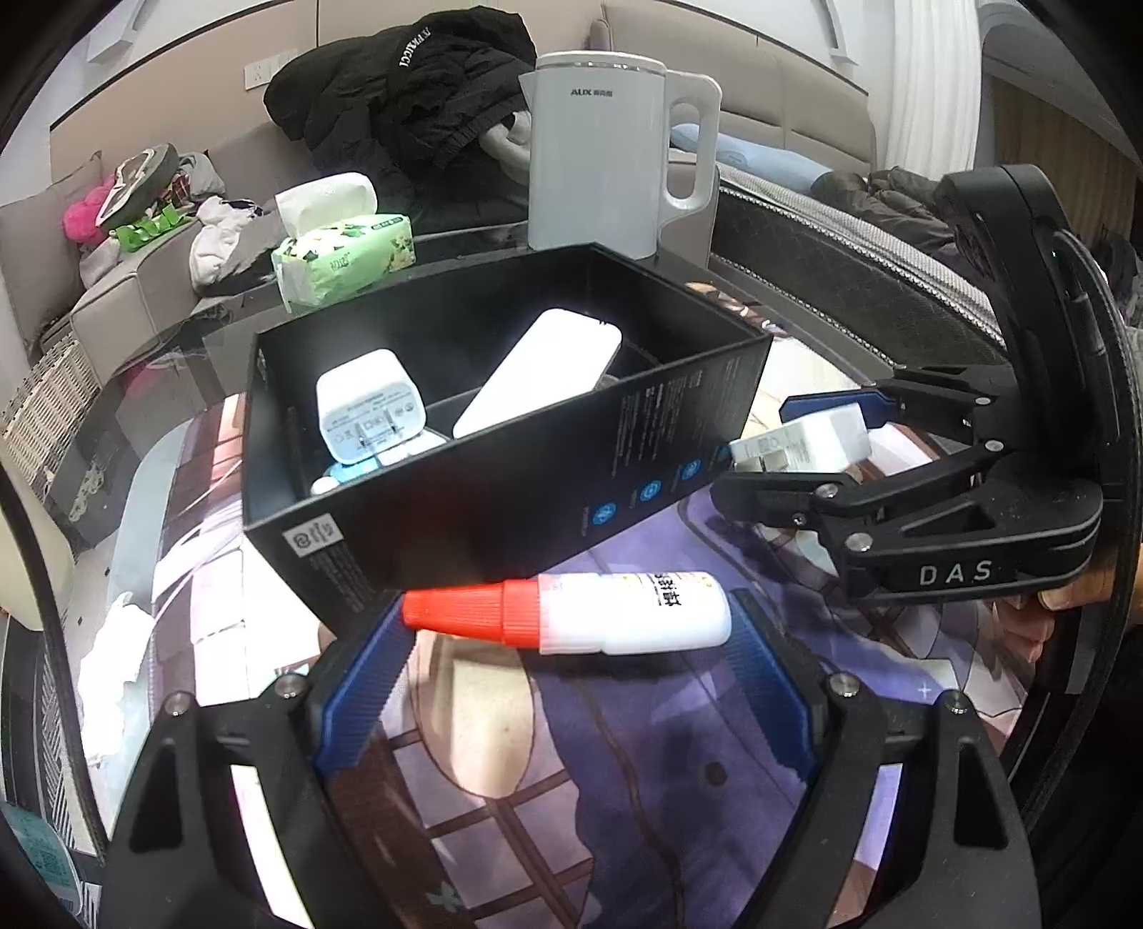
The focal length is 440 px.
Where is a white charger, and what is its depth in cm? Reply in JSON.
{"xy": [368, 406], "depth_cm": 15.6}
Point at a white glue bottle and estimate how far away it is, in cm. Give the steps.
Location: (628, 621)
Endpoints: (565, 573), (566, 655)
Apparent span = √((566 − 565)² + (655 − 573)²) = 82 px
Real span ≈ 2.1 cm
Distance from the camera = focal length × real span / apparent span = 440 × 2.1 / 82 = 11.3 cm
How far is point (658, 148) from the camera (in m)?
0.342
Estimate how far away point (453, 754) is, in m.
0.111
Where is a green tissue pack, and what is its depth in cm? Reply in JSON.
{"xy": [343, 258], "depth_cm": 31.2}
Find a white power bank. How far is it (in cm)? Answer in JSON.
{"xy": [543, 371], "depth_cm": 17.5}
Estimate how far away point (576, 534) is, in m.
0.153
